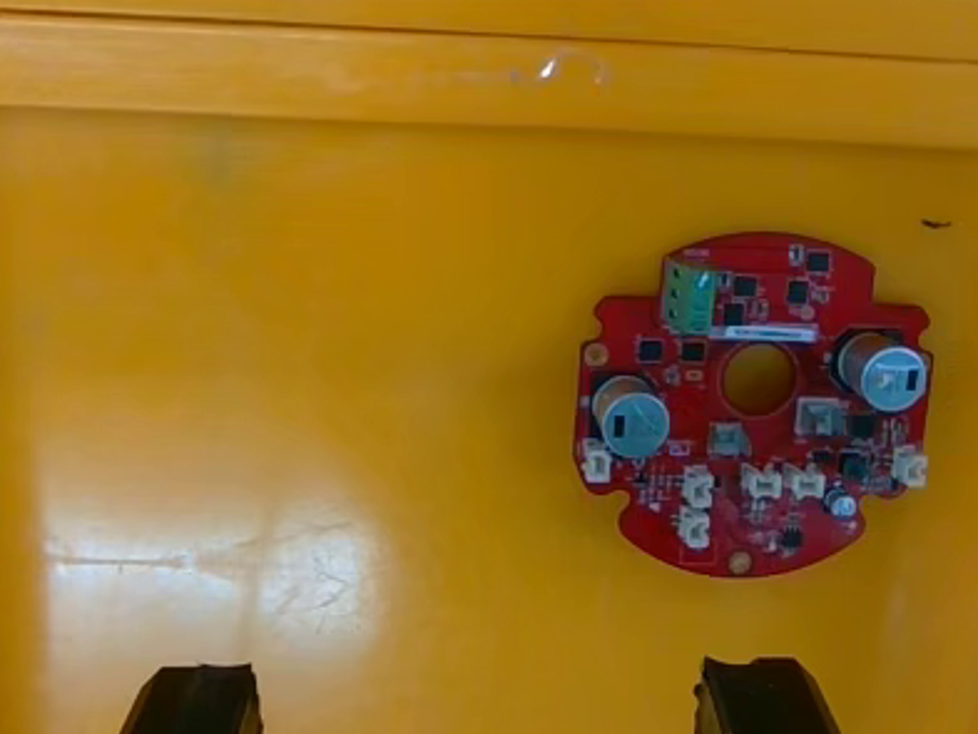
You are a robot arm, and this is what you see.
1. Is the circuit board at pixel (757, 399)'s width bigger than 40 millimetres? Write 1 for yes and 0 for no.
1
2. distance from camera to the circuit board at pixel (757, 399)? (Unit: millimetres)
About 252 millimetres.
